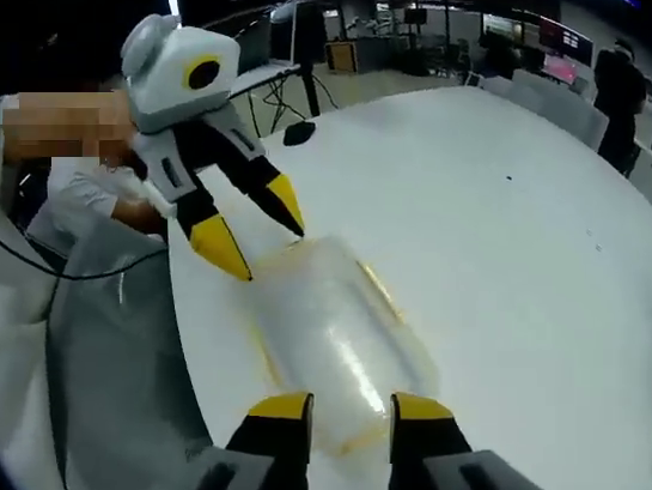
**Question:** the depth at the surface at (468, 189)?
**Answer:** 0.357 m.

**Question:** the depth at the surface at (407, 181)?
**Answer:** 0.390 m.

**Question:** the depth at the surface at (541, 331)?
**Answer:** 0.194 m.

**Question:** the depth at the surface at (296, 416)?
**Answer:** 0.077 m.

**Question:** the depth at the surface at (456, 248)?
**Answer:** 0.289 m.

**Question:** the depth at the surface at (275, 139)?
**Answer:** 0.589 m.

**Question:** depth from camera for the surface at (219, 302)
**Answer:** 0.304 m.

**Question:** What's the straight distance from the surface at (296, 416) over to the surface at (468, 189)?
**Answer:** 0.401 m.

